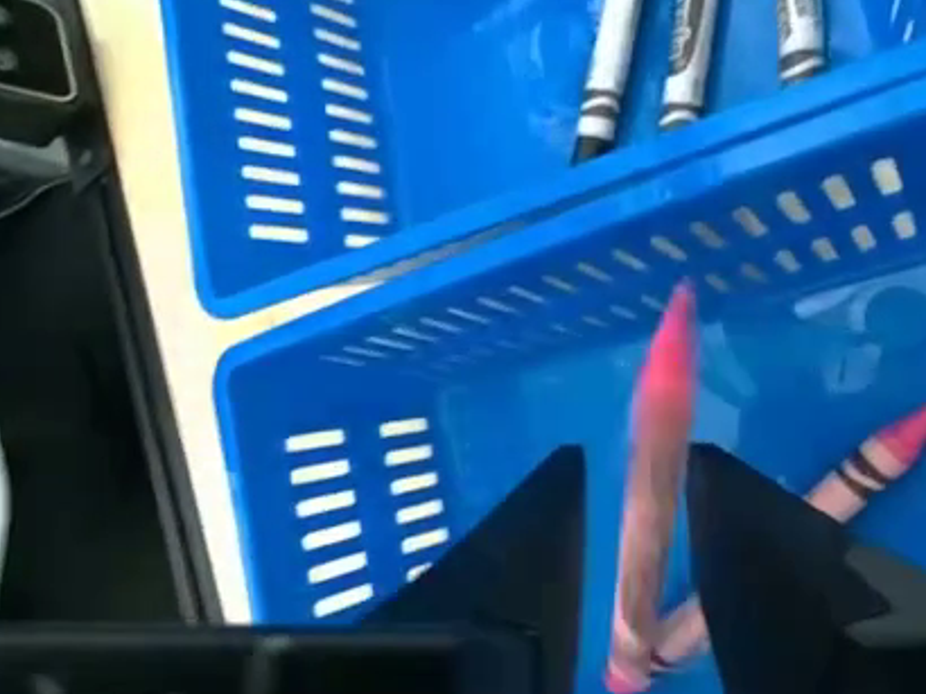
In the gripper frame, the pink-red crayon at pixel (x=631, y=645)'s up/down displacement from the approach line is 51 mm down.
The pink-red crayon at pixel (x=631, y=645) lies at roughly 144 mm from the camera.
